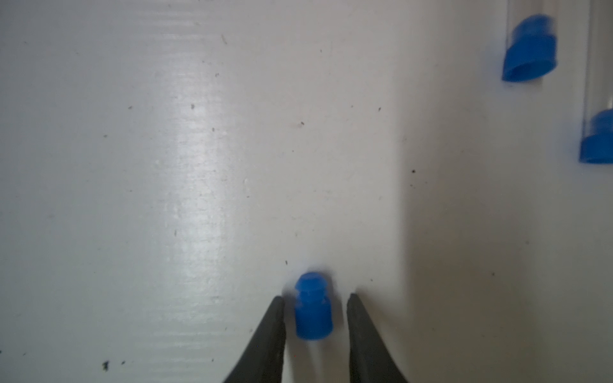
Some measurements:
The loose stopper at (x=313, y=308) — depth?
8.8 cm.
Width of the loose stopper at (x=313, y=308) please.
1.5 cm.
